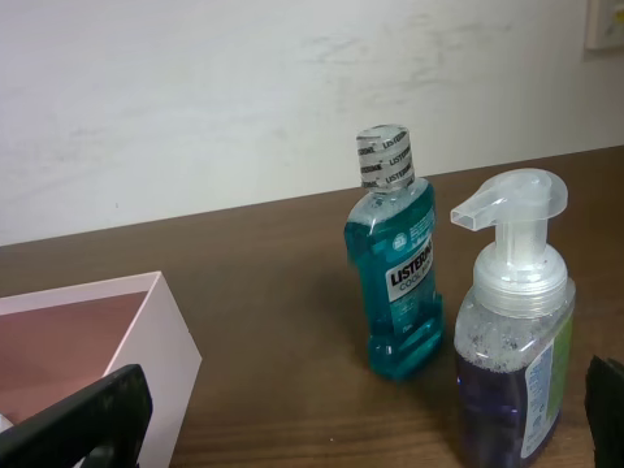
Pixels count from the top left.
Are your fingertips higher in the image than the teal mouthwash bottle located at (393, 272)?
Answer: No.
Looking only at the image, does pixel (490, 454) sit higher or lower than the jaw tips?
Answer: Lower.
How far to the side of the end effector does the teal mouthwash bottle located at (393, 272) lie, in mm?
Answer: Right 25 mm.
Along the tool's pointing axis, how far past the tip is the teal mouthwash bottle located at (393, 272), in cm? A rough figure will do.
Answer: 16 cm.
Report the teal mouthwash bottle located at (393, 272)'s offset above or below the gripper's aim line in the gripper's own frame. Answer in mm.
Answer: Down 61 mm.
